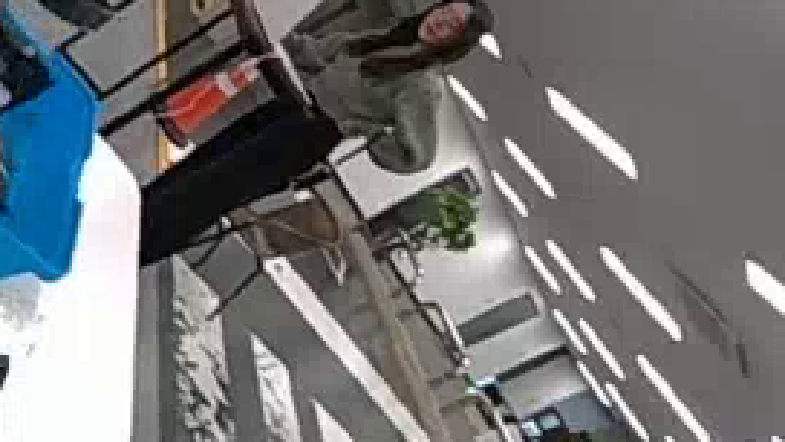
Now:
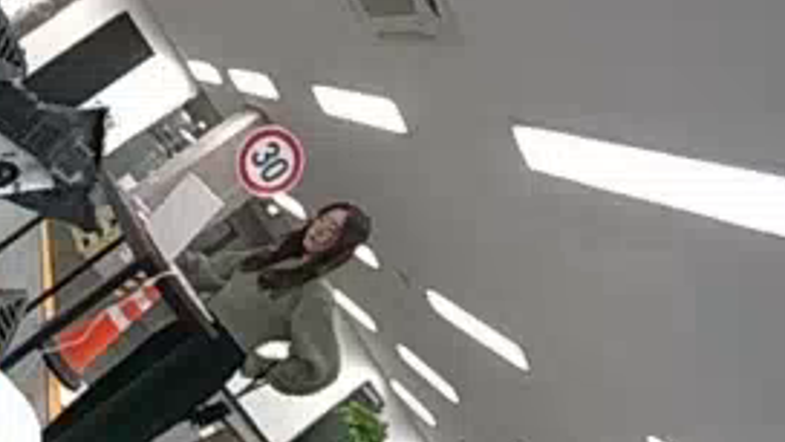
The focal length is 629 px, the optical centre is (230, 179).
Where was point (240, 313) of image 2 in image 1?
[341, 95]
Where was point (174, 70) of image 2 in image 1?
out of view
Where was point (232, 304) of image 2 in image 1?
[331, 87]
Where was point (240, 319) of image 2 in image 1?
[341, 101]
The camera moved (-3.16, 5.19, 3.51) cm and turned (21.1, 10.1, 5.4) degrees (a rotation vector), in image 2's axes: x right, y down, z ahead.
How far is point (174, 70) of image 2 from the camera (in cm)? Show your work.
Match in image 1: out of view, so can't triangulate
Depth ≈ 758.7 cm
